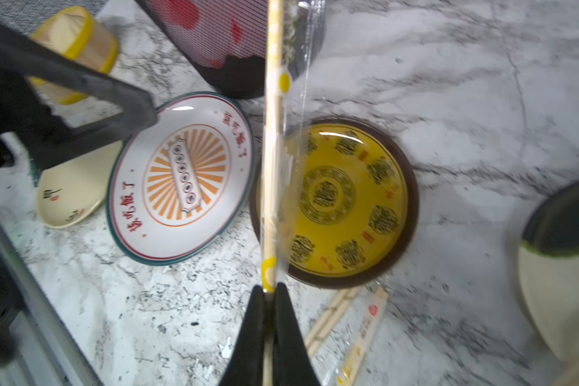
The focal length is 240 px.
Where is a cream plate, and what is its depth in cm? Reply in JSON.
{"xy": [71, 192], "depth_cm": 36.2}
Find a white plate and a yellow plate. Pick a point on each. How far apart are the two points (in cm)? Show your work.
White plate: at (168, 212), depth ≈ 28.9 cm
Yellow plate: at (360, 203), depth ≈ 22.9 cm
Difference across the image ≈ 20.6 cm
Depth difference = 28.9 - 22.9 = 6.0 cm
Total distance = √(difference across the image² + depth difference²) = √(20.6² + 6.0²) = 21.5 cm
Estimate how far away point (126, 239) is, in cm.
27.4
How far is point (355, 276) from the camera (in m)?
0.198
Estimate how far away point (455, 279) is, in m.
0.189
